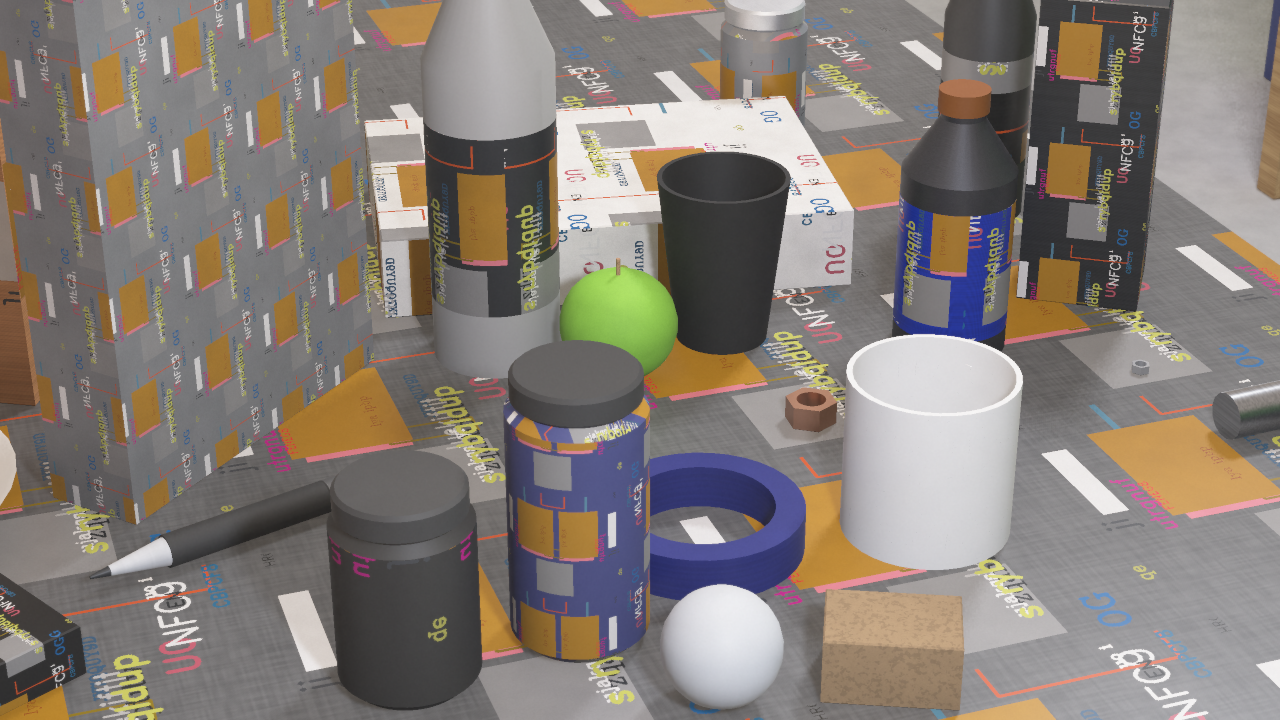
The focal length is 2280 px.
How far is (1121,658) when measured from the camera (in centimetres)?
108.2

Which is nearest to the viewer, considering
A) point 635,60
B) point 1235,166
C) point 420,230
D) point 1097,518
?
point 1097,518

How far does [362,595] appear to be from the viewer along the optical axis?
3.328 feet

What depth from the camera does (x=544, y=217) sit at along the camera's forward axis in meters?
1.305

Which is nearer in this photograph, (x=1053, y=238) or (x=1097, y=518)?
(x=1097, y=518)

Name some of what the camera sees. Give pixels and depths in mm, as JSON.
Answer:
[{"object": "ball", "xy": [721, 647], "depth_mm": 1013}]

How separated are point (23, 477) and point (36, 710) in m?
0.219

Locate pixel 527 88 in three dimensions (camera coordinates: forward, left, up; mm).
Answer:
(1261, 62, 150)

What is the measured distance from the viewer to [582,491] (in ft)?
3.377

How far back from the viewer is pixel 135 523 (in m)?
1.189

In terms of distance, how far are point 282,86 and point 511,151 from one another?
0.135 m

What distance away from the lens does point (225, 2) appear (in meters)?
1.157

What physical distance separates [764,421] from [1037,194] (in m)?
0.244

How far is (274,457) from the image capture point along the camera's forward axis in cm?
125.3

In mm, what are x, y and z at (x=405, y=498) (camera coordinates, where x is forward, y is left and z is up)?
(1010, 104, -61)

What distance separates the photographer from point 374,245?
59.13 inches

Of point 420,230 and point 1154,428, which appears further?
point 420,230

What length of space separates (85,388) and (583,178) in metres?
0.412
